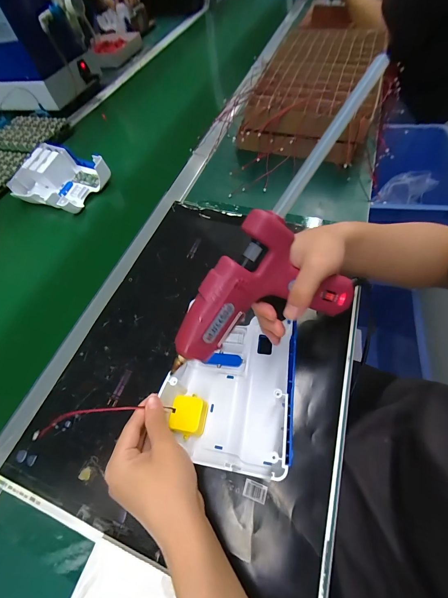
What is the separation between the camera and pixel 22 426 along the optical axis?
345mm

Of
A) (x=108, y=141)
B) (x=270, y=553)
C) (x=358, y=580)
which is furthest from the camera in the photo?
(x=108, y=141)

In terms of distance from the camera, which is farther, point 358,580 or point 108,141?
point 108,141

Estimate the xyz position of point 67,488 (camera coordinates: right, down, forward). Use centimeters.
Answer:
(-17.3, 20.9, 30.9)

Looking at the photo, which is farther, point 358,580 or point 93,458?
point 358,580

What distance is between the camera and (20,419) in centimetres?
34.9

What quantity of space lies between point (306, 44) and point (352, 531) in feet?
3.376

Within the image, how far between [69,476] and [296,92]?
75.7 cm

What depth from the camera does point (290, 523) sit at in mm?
285

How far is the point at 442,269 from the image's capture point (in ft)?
1.227

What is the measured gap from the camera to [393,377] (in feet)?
1.717

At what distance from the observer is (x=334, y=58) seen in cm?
61.9

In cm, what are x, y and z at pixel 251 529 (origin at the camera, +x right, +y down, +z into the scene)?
(2.7, 22.8, 28.4)

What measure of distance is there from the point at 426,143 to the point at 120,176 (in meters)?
1.152

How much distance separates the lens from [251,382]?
332mm

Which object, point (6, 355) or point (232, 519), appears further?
point (6, 355)

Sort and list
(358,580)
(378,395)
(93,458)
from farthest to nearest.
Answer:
(378,395) → (358,580) → (93,458)

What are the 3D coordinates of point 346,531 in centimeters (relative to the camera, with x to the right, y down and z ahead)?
(15.7, 29.8, 37.0)

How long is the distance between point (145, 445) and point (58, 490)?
0.127 metres

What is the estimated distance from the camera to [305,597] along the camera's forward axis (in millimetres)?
258

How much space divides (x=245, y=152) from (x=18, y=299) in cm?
70.0

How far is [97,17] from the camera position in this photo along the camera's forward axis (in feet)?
3.608

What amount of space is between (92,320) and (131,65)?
108.0 centimetres
